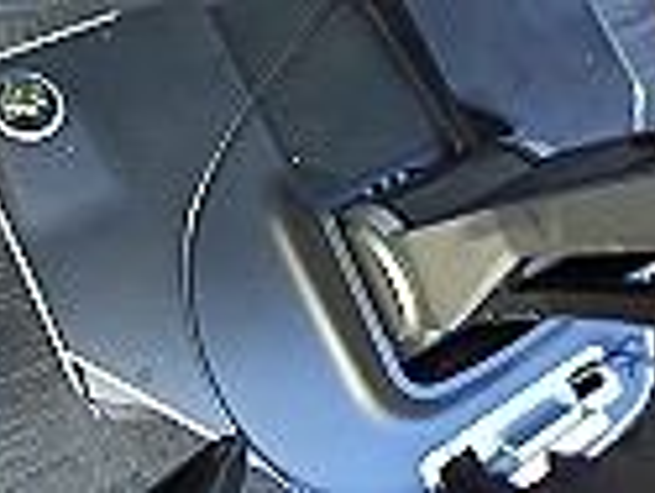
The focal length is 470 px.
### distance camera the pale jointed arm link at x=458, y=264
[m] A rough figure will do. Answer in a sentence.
Its depth is about 0.29 m.

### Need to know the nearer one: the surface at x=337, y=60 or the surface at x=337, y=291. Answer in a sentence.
The surface at x=337, y=291 is closer.

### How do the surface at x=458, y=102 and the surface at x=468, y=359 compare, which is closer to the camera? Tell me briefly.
Closer: the surface at x=468, y=359

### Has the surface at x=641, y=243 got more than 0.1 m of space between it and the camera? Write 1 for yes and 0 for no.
1

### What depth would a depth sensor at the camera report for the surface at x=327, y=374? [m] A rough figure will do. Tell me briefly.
Depth: 0.39 m.

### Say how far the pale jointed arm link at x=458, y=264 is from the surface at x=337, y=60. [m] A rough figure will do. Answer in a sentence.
It's about 0.30 m.

